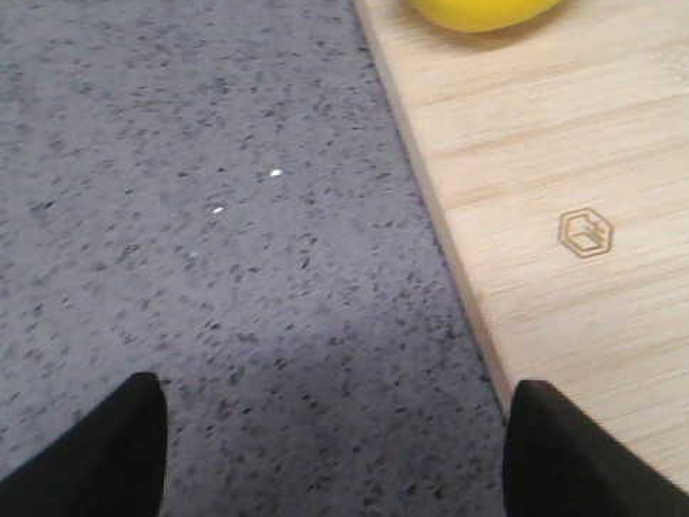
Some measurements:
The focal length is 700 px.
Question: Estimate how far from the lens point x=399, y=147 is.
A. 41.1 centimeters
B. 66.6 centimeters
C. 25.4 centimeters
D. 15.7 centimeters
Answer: C. 25.4 centimeters

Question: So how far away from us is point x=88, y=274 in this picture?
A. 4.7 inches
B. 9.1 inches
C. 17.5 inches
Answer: B. 9.1 inches

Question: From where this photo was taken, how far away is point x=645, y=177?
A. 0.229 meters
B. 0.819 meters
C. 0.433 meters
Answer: A. 0.229 meters

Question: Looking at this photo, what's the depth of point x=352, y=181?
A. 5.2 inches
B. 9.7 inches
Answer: B. 9.7 inches

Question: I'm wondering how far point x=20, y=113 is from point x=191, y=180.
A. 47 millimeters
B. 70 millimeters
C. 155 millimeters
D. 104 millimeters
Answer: B. 70 millimeters

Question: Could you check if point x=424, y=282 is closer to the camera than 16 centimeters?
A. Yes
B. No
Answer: B. No

